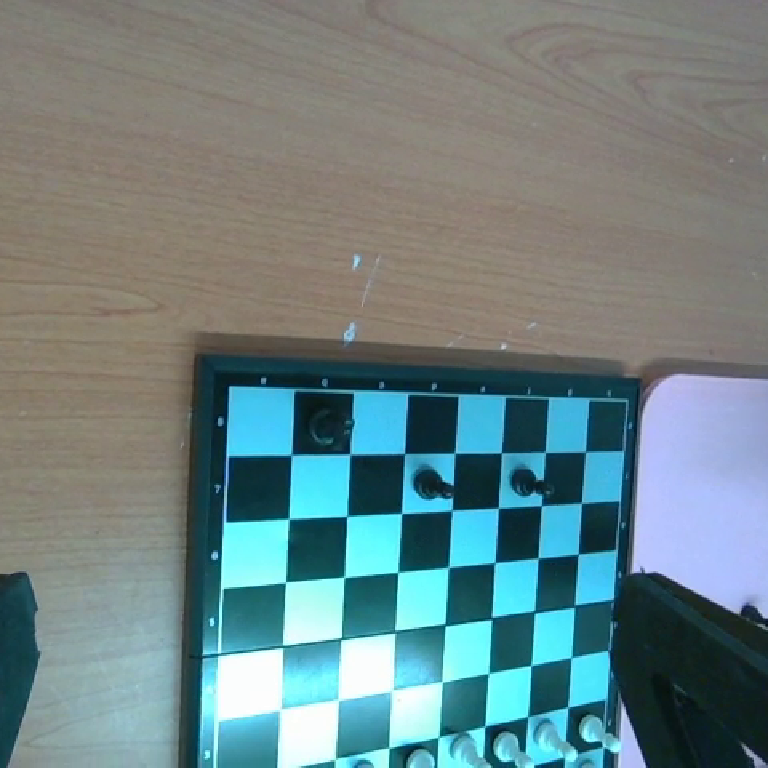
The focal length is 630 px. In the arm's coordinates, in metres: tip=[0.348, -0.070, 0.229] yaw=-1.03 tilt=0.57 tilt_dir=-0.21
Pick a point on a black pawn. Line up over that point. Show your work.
Black pawn: at (527, 484)
Where the gripper would land: (142, 447)
Gap right in the picture ≈ 0.210 m
Gap up in the picture ≈ -0.028 m
Picture right, in the arm's axes = (cos(yaw), sin(yaw)) = (cos(-1.03), sin(-1.03)) = (0.515, -0.857)
Picture up, in the arm's axes = (-sin(yaw), cos(yaw)) = (0.857, 0.515)
Move = gap right * picture right + gap up * picture up = 0.210 * (0.515, -0.857) + (-0.028) * (0.857, 0.515) = (0.084, -0.194) m
Target = tip + move = (0.348, -0.070) + (0.084, -0.194) = (0.432, -0.264) m
Length of the move = sqrt(0.084^2 + (-0.194)^2) = 0.211 m
Lined up before moving (within 0.02 m)? 0.211 >= 0.02, so no
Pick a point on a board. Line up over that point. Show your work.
Board: at (370, 620)
Where the gripper would land: (142, 447)
Gap right in the picture ≈ 0.114 m
Gap up in the picture ≈ -0.094 m
Picture right, in the arm's axes = (cos(yaw), sin(yaw)) = (cos(-1.03), sin(-1.03)) = (0.515, -0.857)
Picture up, in the arm's axes = (-sin(yaw), cos(yaw)) = (0.857, 0.515)
Move = gap right * picture right + gap up * picture up = 0.114 * (0.515, -0.857) + (-0.094) * (0.857, 0.515) = (-0.022, -0.146) m
Target = tip + move = (0.348, -0.070) + (-0.022, -0.146) = (0.326, -0.216) m
Length of the move = sqrt((-0.022)^2 + (-0.146)^2) = 0.148 m
Lined up before moving (within 0.02 m)? 0.148 >= 0.02, so no
